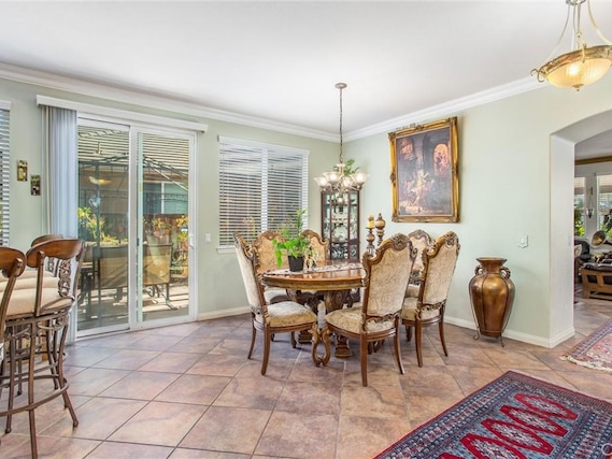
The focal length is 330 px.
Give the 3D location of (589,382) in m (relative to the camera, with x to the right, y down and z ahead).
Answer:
(2.31, 1.24, 2.54)

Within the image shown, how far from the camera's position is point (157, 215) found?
4208 millimetres

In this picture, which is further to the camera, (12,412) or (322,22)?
(322,22)

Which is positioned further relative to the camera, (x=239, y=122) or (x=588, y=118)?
(x=239, y=122)

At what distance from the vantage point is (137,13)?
243 centimetres

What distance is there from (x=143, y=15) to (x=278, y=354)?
121 inches

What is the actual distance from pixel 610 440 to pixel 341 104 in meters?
3.91

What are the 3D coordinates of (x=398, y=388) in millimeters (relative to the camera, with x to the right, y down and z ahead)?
(727, 1245, 2514)

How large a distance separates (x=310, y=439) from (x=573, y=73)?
275cm

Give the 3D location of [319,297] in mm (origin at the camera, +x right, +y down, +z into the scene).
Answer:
(158, 740, 3551)

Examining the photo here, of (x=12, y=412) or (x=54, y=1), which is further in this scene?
(x=54, y=1)

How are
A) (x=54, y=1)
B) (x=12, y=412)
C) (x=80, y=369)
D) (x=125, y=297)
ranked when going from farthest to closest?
(x=125, y=297) > (x=80, y=369) > (x=54, y=1) > (x=12, y=412)

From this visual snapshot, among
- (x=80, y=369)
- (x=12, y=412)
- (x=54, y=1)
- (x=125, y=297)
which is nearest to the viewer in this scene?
(x=12, y=412)

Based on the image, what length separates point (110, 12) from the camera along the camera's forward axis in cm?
243

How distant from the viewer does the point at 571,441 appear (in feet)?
6.06

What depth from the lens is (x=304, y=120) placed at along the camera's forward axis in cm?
490

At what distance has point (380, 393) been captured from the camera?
2.45 meters

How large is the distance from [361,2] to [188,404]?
10.1 ft

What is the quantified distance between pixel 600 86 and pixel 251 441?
4.09 m

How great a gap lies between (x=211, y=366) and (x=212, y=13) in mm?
2889

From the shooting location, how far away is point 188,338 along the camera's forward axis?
3769 mm

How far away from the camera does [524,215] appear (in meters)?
3.46

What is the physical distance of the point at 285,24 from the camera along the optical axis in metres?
2.49
